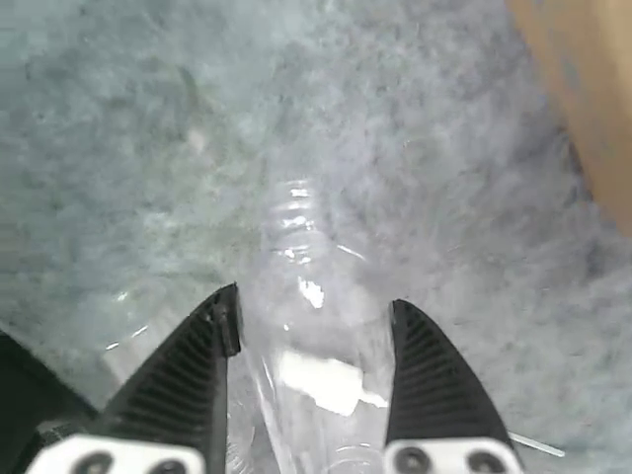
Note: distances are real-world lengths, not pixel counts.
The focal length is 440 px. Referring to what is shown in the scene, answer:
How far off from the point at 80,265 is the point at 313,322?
4.03 inches

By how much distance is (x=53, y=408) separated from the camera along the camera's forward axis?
0.738 feet

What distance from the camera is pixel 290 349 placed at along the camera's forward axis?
205 mm

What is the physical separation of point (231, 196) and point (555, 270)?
0.452 feet

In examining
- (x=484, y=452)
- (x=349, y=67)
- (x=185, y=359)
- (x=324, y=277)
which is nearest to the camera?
(x=484, y=452)

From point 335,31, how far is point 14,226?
14.9 cm

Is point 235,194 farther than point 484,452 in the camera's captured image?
Yes

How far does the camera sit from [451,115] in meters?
0.157

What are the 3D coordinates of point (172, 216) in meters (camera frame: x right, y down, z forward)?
(-0.061, -0.009, 0.178)

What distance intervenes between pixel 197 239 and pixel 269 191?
37 millimetres

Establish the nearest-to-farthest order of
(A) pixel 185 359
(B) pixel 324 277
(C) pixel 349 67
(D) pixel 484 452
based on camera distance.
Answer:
(D) pixel 484 452
(A) pixel 185 359
(C) pixel 349 67
(B) pixel 324 277

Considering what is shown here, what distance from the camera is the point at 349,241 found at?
0.596 ft

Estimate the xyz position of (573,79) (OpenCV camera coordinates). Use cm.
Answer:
(7.2, -4.6, 13.0)

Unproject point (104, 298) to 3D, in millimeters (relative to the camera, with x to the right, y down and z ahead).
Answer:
(-98, 27, 198)

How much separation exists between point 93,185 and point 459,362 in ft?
0.484

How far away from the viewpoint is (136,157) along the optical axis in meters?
0.167

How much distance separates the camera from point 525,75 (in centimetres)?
15.1

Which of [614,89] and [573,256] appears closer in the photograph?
[614,89]

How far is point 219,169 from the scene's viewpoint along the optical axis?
6.61 inches

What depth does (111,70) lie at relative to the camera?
0.153 metres

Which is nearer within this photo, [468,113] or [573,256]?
[468,113]

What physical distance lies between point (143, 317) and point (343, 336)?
91 millimetres

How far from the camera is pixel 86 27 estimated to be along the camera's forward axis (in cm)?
14.6
